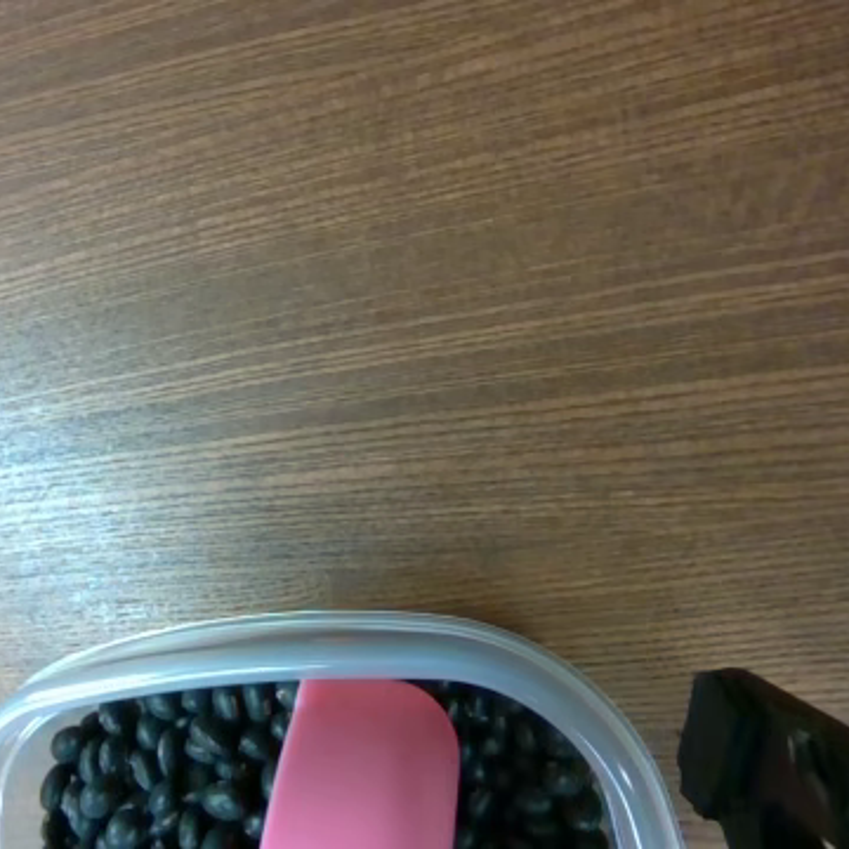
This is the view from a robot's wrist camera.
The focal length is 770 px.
1. How far forward of the tool tip is the scoop, along the tool axis?
3.8 cm
2. In the camera's picture, would you move the gripper up or down to point at the scoop?
Down
